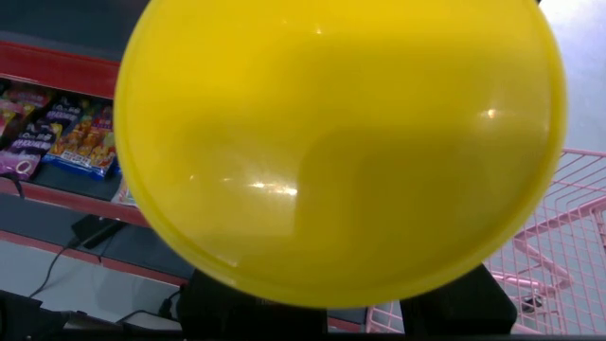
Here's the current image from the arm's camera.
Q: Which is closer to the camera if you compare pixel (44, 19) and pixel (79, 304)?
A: pixel (44, 19)
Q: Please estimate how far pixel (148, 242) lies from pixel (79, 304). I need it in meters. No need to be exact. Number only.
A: 0.30
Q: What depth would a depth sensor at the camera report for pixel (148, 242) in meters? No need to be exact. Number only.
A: 1.07
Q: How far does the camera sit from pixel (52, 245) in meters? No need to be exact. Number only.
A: 1.04
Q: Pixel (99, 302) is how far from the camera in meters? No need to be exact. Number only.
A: 1.05
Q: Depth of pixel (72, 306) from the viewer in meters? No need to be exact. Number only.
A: 1.05
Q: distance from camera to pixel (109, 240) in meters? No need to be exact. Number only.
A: 1.07
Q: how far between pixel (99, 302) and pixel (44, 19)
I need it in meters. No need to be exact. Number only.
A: 1.00
